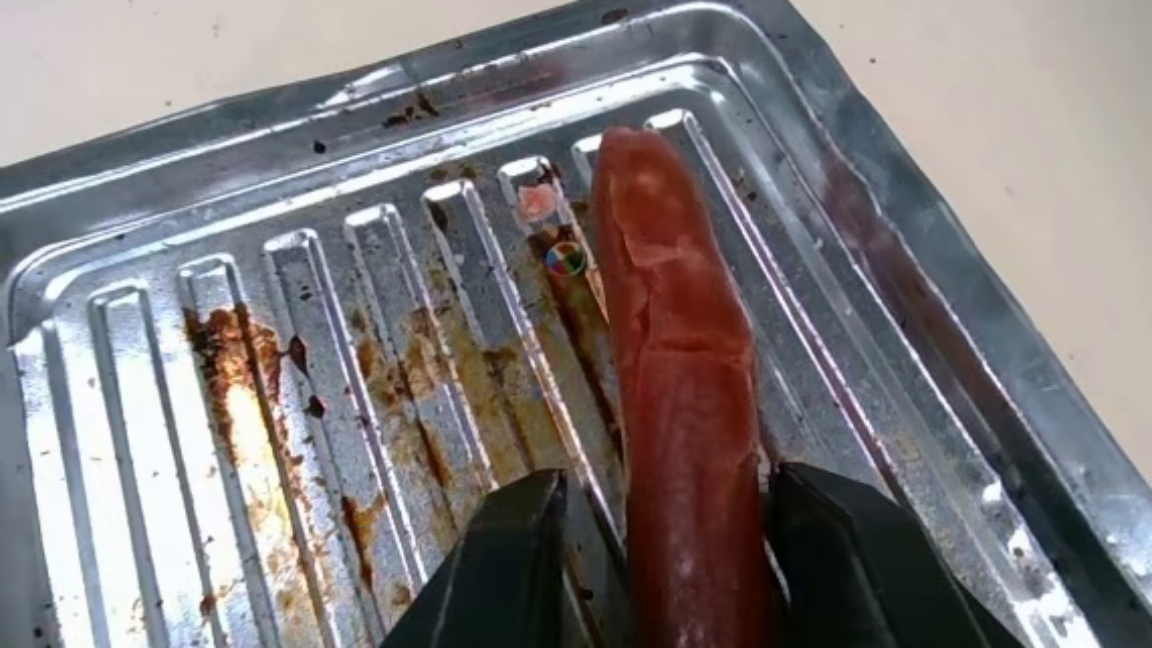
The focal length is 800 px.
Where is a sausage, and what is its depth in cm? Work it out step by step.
Pixel: (686, 550)
Edge pixels: (628, 483), (757, 471)
Size in pixels = sqrt((757 - 628)^2 + (483 - 471)^2) = 130 px
Physical size ≈ 1.5 cm
Depth = focal length * physical size / size in pixels = 800 * 1.5 / 130 = 9.2 cm
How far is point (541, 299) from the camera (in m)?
0.125
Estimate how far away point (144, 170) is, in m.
0.126
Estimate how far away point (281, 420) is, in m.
0.117
